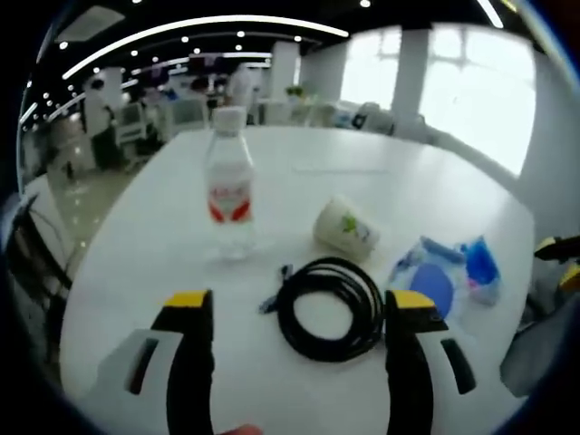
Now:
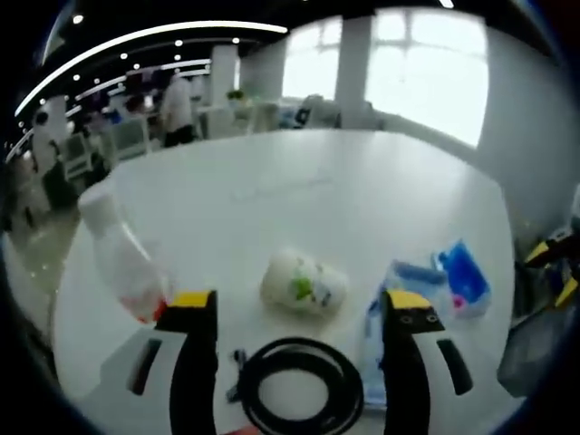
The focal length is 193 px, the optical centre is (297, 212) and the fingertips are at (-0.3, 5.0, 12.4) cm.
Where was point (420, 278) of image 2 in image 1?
[443, 255]
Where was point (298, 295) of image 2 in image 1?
[345, 229]
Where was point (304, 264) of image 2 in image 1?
[353, 209]
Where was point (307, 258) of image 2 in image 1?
[355, 207]
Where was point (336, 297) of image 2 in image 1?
[374, 236]
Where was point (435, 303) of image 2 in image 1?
[452, 278]
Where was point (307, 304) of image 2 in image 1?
[351, 237]
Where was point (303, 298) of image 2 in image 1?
[348, 232]
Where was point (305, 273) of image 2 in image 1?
[353, 214]
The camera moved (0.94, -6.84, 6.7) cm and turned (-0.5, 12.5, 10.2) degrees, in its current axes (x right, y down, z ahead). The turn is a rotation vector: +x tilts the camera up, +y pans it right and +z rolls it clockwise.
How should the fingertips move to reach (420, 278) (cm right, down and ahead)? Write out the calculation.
In image 1: (443, 255)
Lens distortion: too large to triangulate
Estimated depth ≈ 23.1 cm
Right of the camera ≈ 18.4 cm
Down from the camera ≈ 9.8 cm
From the fingertips = (right, down, depth) − fingertips = (18.4, 9.8, 23.1) − (-0.3, 5.0, 12.4) = (18.7, 4.8, 10.7) cm
Between the fingers? no
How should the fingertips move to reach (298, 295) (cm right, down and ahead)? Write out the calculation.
In image 1: (345, 229)
Lens distortion: too large to triangulate
Estimated depth ≈ 17.5 cm
Right of the camera ≈ 0.2 cm
Down from the camera ≈ 8.1 cm
From the fingertips = (right, down, depth) − fingertips = (0.2, 8.1, 17.5) − (-0.3, 5.0, 12.4) = (0.5, 3.1, 5.1) cm
Between the fingers? no
